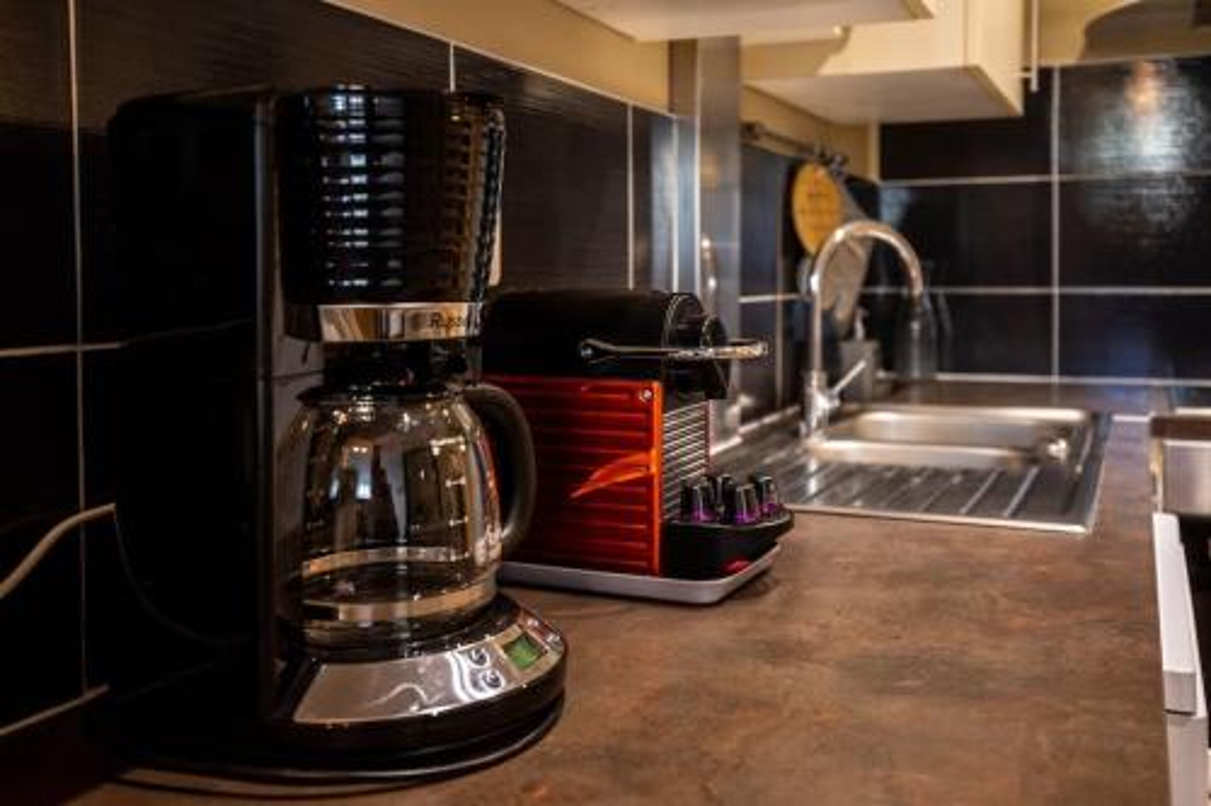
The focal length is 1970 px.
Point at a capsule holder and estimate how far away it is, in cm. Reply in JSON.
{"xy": [720, 545], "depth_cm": 135.4}
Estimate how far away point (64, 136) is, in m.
1.14
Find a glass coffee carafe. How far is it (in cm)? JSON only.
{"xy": [400, 509], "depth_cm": 111.7}
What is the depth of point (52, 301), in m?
1.14
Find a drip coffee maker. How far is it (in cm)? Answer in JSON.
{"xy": [328, 436], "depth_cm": 110.3}
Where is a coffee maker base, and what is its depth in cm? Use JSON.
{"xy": [359, 712], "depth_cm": 104.5}
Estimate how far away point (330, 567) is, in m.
1.11
